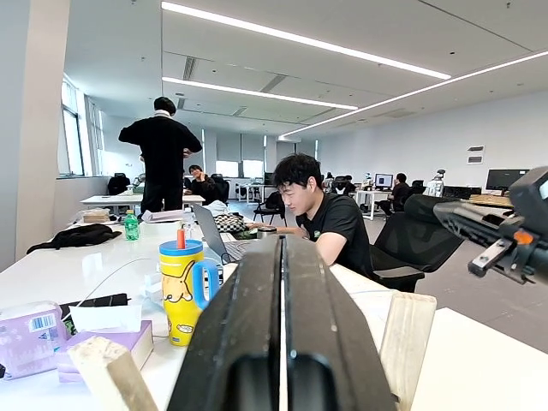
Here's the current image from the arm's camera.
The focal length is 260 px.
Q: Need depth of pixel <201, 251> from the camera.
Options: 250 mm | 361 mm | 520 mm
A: 520 mm
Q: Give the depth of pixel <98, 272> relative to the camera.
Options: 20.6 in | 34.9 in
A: 34.9 in
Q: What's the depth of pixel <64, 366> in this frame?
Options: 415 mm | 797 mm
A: 415 mm
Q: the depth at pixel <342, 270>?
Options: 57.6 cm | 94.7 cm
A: 94.7 cm
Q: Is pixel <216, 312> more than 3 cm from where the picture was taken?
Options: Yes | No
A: Yes
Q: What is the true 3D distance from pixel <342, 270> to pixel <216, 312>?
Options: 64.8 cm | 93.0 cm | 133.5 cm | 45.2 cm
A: 93.0 cm
